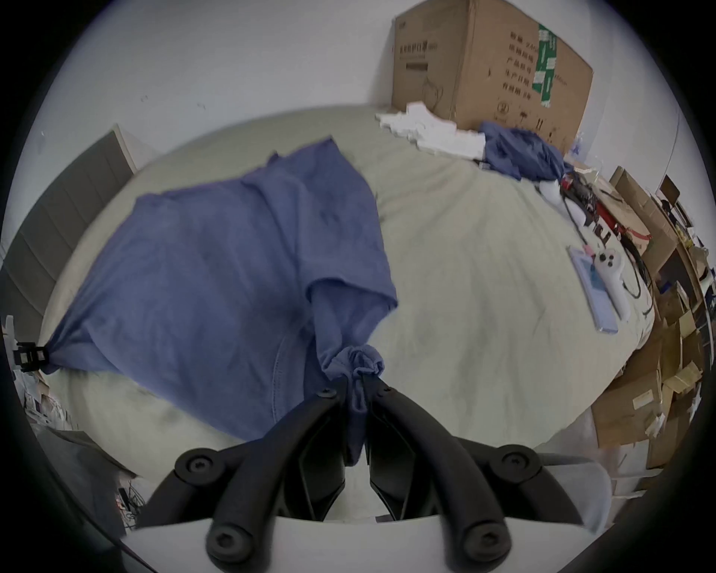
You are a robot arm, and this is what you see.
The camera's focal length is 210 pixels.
Along the camera's viewing axis, the spot at column 474, row 149 is 35.2 centimetres out.
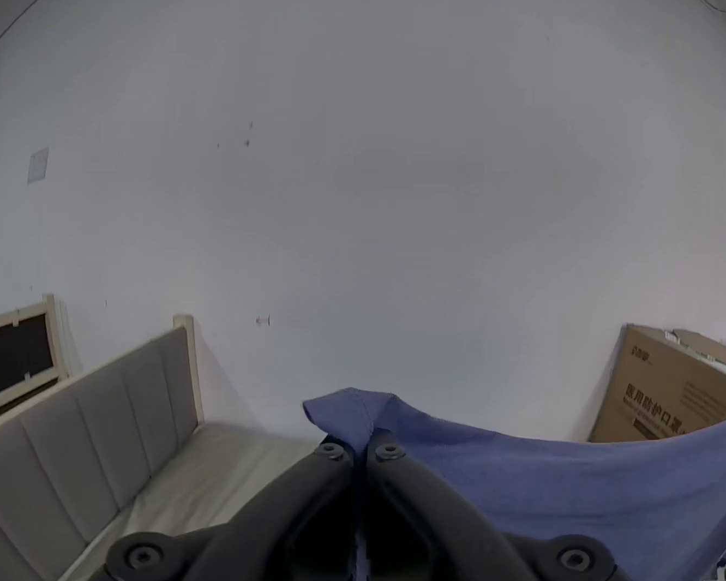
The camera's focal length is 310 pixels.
Along the camera's viewing axis, the spot at column 191, row 289 is 93.6 centimetres out.
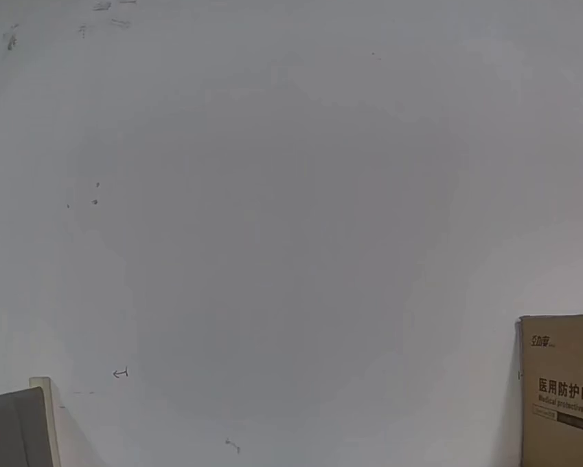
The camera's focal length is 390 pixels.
Along the camera's viewing axis, the spot at column 544, row 185 is 121.4 centimetres out.
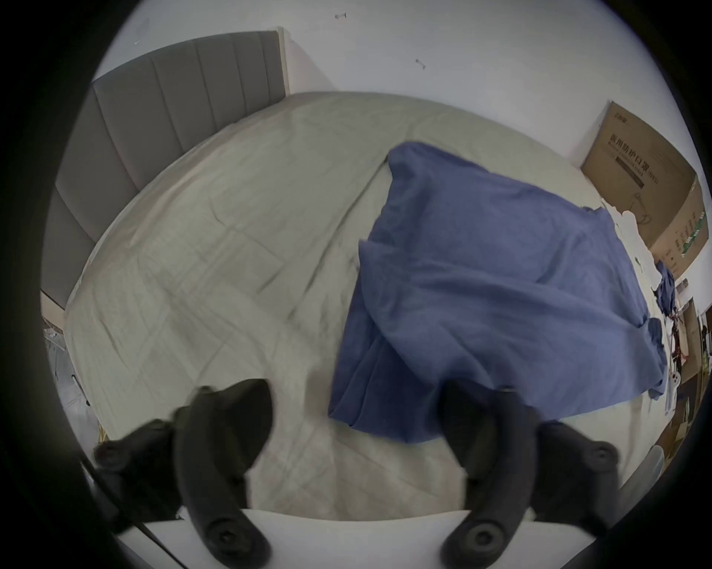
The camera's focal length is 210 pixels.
Along the camera's viewing axis, the spot at column 479, row 117 is 55.8 centimetres out.
